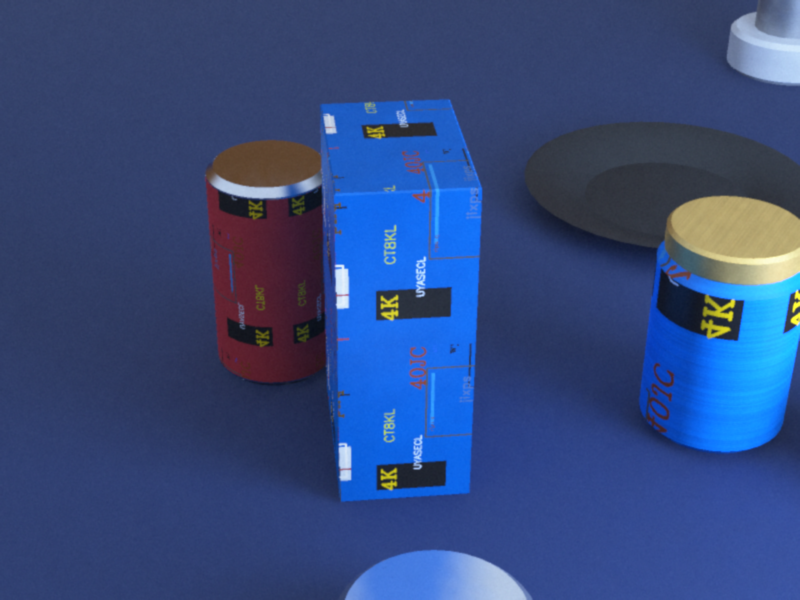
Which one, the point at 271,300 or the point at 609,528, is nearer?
the point at 609,528

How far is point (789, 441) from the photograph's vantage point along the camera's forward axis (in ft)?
2.35

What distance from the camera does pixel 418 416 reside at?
0.65 m

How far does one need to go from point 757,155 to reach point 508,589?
51.7 cm

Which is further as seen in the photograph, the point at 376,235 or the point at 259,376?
the point at 259,376

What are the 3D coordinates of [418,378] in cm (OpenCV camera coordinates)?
(0.9, 3.7, 63.8)

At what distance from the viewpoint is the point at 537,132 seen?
41.40 inches

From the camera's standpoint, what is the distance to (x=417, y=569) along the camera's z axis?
0.58m

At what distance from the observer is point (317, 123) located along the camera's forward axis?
106.3 cm

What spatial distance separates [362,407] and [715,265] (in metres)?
0.18

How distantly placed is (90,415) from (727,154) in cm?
50.9

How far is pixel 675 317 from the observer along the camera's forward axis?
67.6 centimetres

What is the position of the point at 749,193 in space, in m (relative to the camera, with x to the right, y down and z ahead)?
(0.244, -0.074, 0.954)

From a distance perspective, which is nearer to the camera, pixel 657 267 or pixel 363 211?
pixel 363 211

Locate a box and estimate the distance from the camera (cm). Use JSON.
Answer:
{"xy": [399, 296], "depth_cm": 61.4}

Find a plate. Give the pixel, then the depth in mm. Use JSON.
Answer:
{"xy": [653, 176], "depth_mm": 978}

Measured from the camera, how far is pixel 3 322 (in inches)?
31.95

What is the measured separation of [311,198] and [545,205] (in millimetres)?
249

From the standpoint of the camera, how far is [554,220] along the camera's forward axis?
0.93 metres
